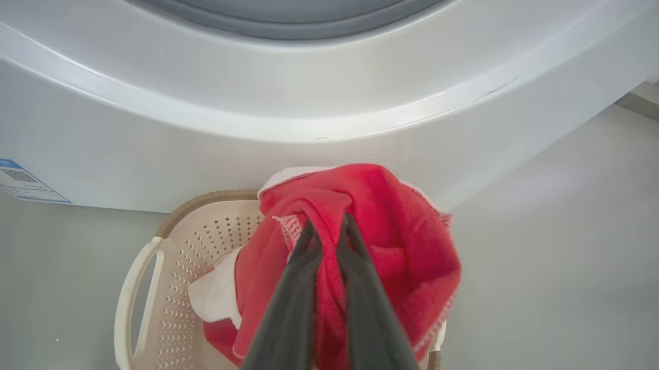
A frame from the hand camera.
Q1. Is point (526, 45) more in the foreground than point (158, 83)? True or false?
A1. true

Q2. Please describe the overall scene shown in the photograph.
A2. The photograph looks down on a cream perforated basket standing on a grey floor in front of a white appliance with a round opening. Dark gripper fingers are holding a red cloth with some white parts above the basket. A blue and white label is visible at the left edge.

Q3. Identify whichever of point (56, 250) and the washing machine at (309, 103) lies farther from the camera.
A3. Of point (56, 250) and the washing machine at (309, 103), the more distant from the viewpoint is point (56, 250).

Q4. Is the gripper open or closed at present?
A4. The gripper appears to be closed on the red fabric.

Q5. Could you tell me how far apart point (526, 45) and the washing machine at (309, 103) really are, in centimeters? A rough figure will do.
A5. Point (526, 45) and the washing machine at (309, 103) sit about 17 cm from each other.

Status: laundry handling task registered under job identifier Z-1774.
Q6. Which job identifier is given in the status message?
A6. The job identifier given is Z-1774.

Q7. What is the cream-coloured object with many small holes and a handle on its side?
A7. It is a plastic laundry basket.

